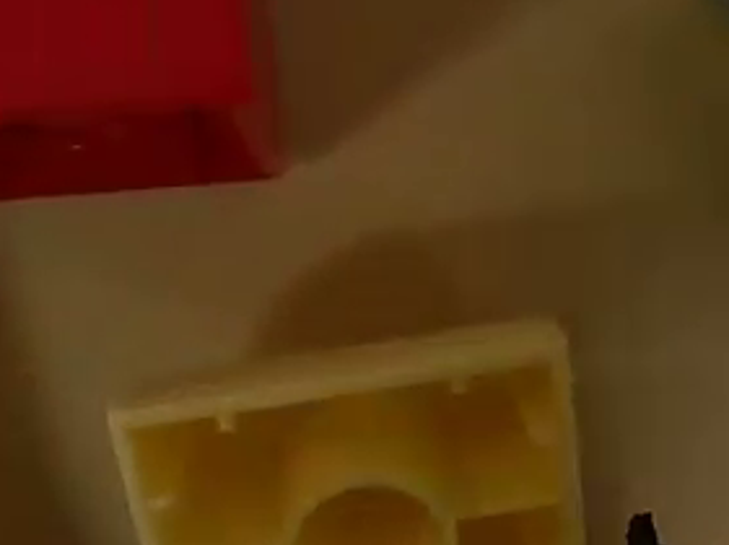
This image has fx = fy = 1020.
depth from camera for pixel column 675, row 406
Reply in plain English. The camera is 9.8 cm from pixel column 675, row 406.
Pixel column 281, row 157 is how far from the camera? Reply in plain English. Estimated at 8.5 cm.
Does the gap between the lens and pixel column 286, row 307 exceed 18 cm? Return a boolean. false
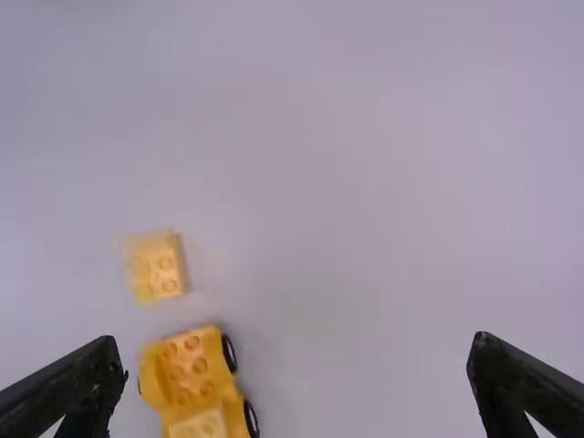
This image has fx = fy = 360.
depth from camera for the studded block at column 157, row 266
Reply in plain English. The camera is 24.2 cm from the studded block at column 157, row 266.
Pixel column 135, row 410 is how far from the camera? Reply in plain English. Estimated at 24.9 cm.
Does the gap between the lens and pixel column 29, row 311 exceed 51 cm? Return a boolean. false
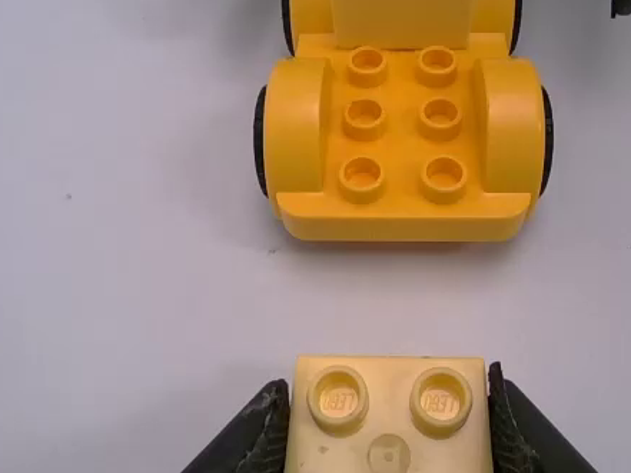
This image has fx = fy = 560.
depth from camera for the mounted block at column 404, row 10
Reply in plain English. The camera is 12.2 cm from the mounted block at column 404, row 10.
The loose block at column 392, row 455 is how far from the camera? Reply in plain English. Estimated at 8.7 cm.
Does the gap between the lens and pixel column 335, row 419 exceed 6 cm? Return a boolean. true
